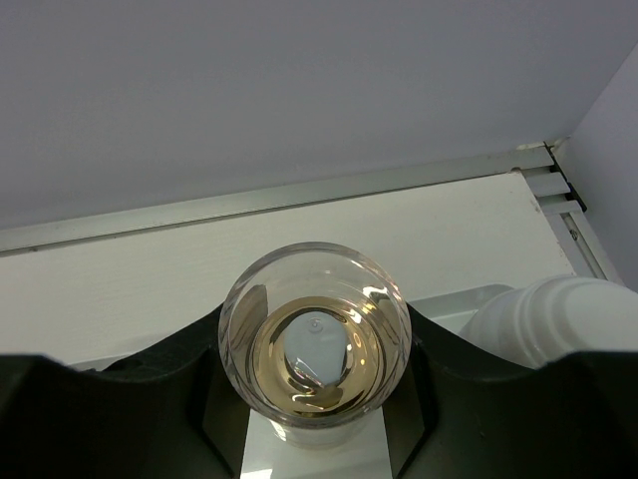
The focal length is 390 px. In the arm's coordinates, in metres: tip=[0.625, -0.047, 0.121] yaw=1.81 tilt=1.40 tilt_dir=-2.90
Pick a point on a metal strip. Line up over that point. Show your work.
Metal strip: pixel (299, 195)
Going straight down, the gripper lands at: (322, 364)
Gap right in the image ≈ -0.018 m
Gap up in the image ≈ 0.139 m
Image right, in the arm's axes = (cos(yaw), sin(yaw)) = (cos(1.81), sin(1.81)) = (-0.237, 0.972)
Image up, in the arm's axes = (-sin(yaw), cos(yaw)) = (-0.972, -0.237)
Move = gap right × image right + gap up × image up = -0.018 × (-0.237, 0.972) + 0.139 × (-0.972, -0.237) = (-0.131, -0.050) m
Target = tip + move = (0.625, -0.047) + (-0.131, -0.050) = (0.494, -0.097) m
Length of the move = √((-0.131)² + (-0.050)²) = 0.140 m
Lined up before moving (within 0.02 m)? 0.140 ≥ 0.02, so no
